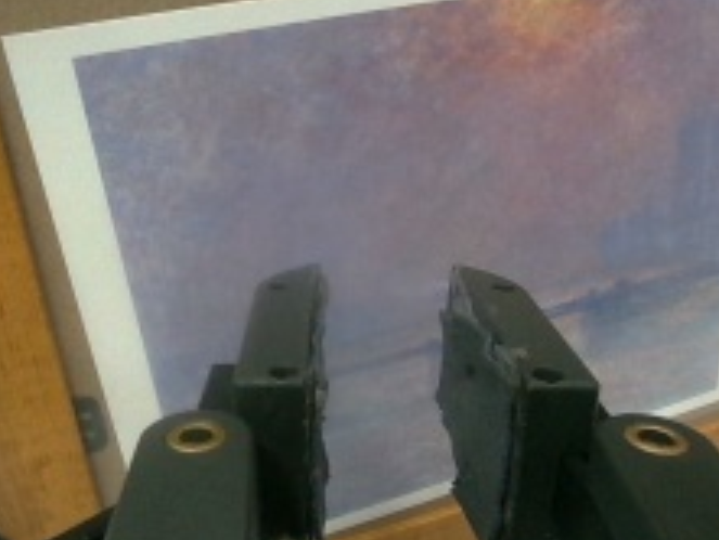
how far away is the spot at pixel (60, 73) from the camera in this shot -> around 9.4 cm
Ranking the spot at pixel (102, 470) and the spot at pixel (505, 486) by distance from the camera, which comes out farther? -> the spot at pixel (102, 470)
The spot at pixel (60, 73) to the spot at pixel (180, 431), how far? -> around 5.3 cm
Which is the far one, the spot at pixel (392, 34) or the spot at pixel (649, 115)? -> the spot at pixel (649, 115)
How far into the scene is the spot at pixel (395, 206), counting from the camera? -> around 14.3 cm
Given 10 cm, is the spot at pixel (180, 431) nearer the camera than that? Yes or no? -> yes
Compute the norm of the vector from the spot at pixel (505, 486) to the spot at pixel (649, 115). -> around 11.1 cm
